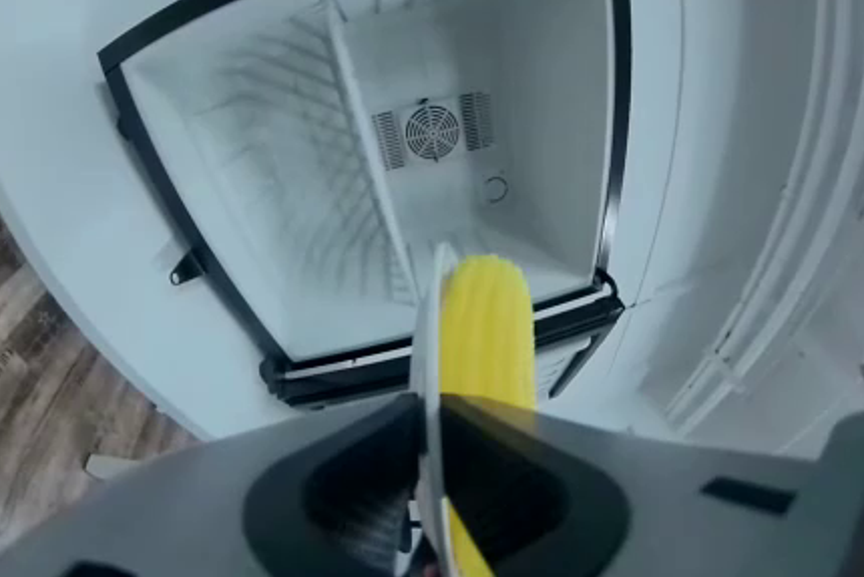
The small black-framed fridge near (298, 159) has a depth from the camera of 42.7 cm.
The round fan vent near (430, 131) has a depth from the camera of 43.9 cm.
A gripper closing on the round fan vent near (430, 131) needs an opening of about 8.0 cm.
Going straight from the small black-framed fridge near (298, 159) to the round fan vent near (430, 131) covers 20.6 cm.
